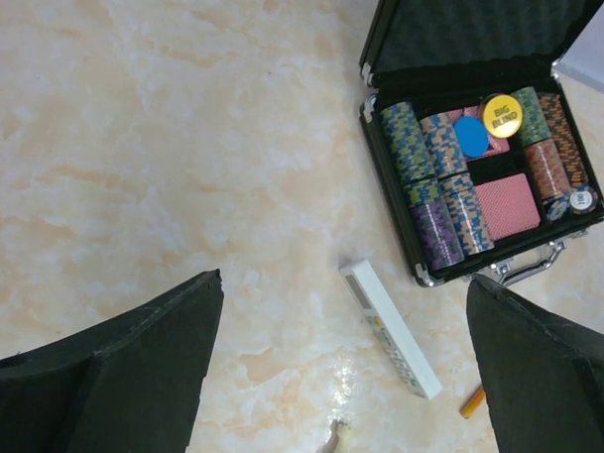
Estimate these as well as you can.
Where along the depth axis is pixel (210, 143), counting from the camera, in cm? 41.8 cm
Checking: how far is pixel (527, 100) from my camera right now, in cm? 49.8 cm
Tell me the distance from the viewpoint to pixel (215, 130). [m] 0.422 m
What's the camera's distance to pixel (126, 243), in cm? 37.8 cm
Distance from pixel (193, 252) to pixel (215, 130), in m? 0.120 m
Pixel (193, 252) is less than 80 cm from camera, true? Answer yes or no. yes
